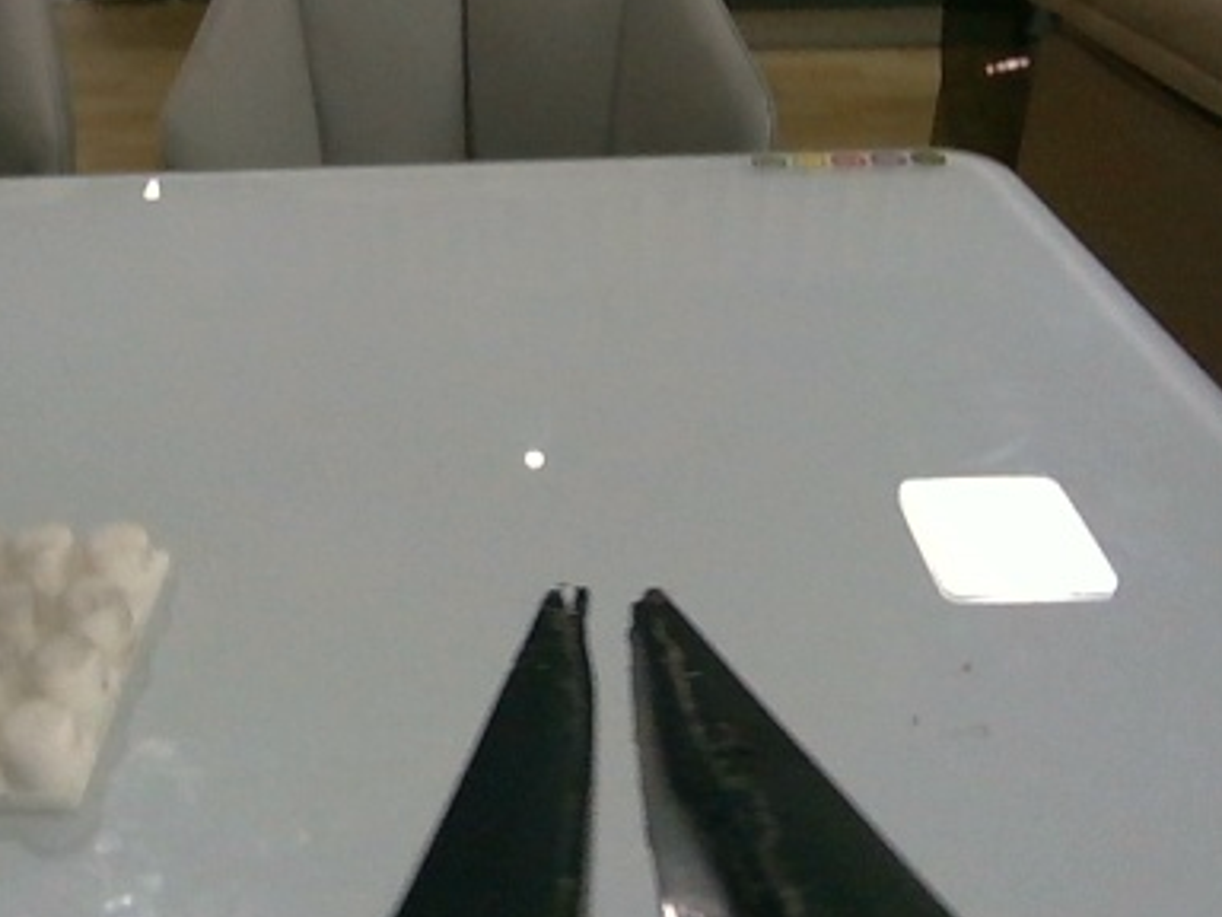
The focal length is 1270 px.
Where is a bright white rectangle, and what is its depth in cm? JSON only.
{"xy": [997, 539], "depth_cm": 54.7}
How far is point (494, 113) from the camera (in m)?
0.96
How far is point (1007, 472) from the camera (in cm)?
58.5
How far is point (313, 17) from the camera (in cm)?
94.8
